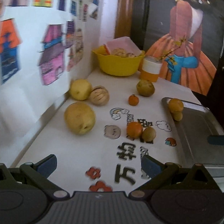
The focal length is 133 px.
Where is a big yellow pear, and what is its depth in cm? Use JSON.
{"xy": [80, 118], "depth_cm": 21.1}
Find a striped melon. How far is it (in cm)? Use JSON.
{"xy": [99, 95], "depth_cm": 29.8}
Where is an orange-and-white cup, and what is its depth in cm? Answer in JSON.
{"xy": [150, 69], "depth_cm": 46.1}
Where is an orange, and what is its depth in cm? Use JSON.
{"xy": [134, 130], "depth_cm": 23.4}
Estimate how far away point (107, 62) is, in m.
0.45
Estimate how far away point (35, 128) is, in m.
0.22
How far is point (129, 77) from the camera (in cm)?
50.8
